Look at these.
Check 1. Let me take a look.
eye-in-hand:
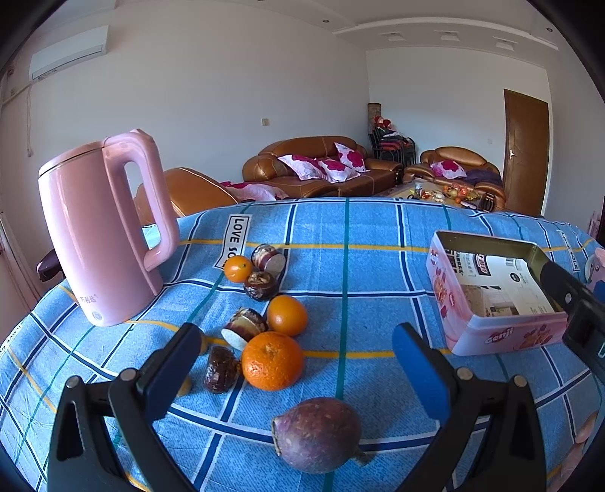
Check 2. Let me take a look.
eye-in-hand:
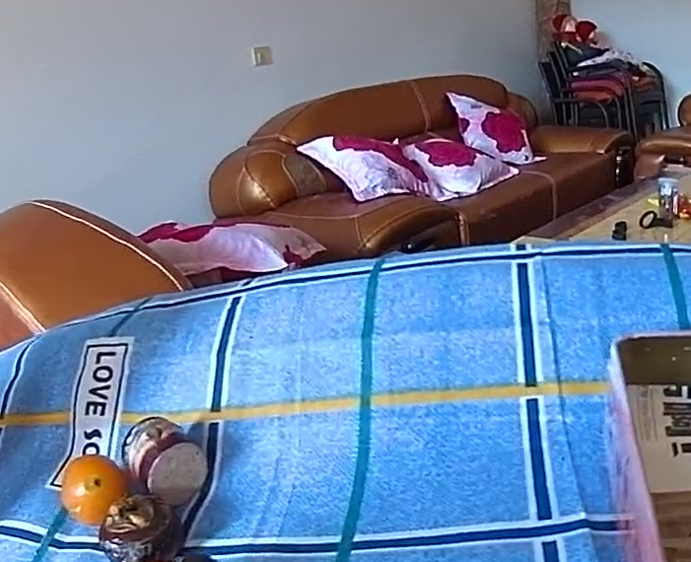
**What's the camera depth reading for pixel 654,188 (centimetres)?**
Looks like 186.2 cm.

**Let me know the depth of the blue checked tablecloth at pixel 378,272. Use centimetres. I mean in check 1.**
Approximately 27.2 cm.

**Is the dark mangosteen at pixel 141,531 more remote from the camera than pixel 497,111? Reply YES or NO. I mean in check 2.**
NO.

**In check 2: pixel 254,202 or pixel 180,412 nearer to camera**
Pixel 180,412 is nearer the lens.

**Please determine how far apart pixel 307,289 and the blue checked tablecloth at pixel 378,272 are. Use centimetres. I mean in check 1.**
~9.1 cm

